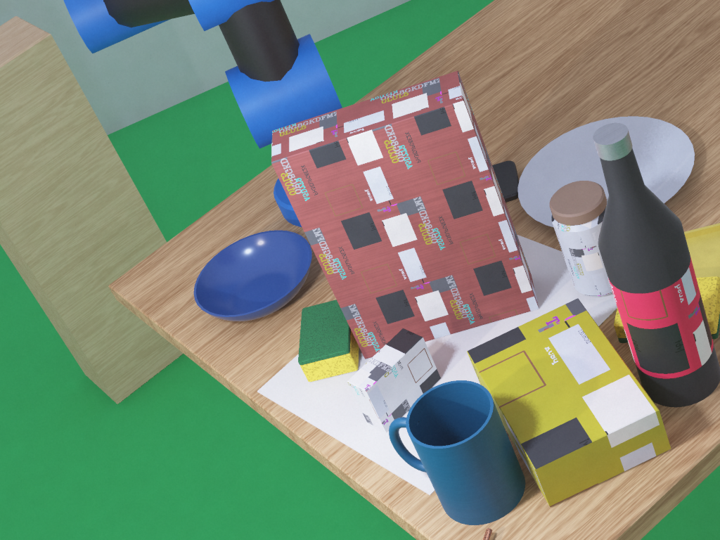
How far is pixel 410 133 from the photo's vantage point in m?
1.380

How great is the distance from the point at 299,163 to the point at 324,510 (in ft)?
4.588

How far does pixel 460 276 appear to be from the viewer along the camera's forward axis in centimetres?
149.3

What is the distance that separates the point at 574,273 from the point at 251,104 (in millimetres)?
445

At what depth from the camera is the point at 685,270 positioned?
1268mm

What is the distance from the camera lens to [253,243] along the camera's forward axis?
1.751m

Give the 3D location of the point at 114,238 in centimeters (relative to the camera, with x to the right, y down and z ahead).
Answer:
(-51.4, -6.7, 297.5)

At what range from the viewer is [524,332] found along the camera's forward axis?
4.667ft

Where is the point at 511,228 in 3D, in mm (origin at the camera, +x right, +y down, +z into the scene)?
(158, -43, 1480)

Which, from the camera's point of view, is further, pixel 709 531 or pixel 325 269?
pixel 709 531

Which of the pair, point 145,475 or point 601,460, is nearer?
point 601,460

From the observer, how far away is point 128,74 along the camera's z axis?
3992 mm

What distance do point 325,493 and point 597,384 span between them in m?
1.440

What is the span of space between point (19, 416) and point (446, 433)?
6.745ft

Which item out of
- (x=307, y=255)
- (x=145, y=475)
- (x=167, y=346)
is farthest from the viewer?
(x=167, y=346)

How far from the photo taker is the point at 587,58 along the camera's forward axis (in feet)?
6.106

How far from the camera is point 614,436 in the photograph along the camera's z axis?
50.71 inches
